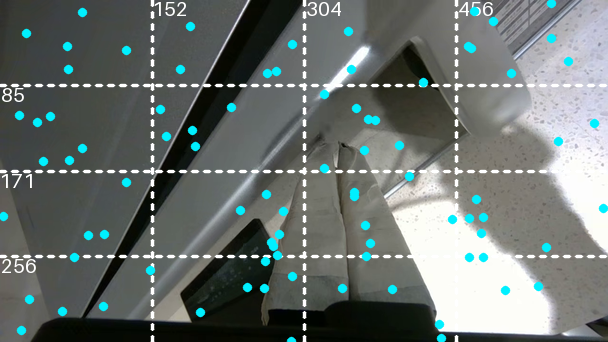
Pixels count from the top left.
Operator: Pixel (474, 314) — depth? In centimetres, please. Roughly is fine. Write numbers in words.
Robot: Thirty-three centimetres.
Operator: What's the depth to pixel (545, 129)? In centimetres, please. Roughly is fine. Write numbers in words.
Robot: Twenty-eight centimetres.
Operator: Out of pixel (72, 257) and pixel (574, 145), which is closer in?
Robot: Pixel (72, 257).
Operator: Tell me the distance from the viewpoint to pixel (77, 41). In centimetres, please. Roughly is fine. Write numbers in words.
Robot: Nineteen centimetres.
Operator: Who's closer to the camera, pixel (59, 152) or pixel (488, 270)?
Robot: Pixel (59, 152).
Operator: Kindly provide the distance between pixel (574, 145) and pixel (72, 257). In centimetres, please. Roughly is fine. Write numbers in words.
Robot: Forty-three centimetres.
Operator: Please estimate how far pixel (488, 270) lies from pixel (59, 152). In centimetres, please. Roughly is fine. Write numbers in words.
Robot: Forty centimetres.
